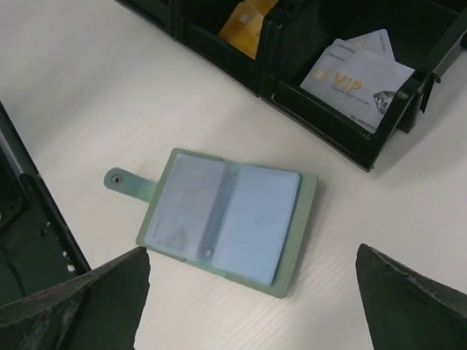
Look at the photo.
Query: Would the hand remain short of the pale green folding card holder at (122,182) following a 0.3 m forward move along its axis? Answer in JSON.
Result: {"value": false}
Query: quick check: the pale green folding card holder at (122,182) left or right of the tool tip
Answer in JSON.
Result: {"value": "left"}
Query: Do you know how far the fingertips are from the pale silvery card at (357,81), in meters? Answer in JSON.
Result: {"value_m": 0.220}
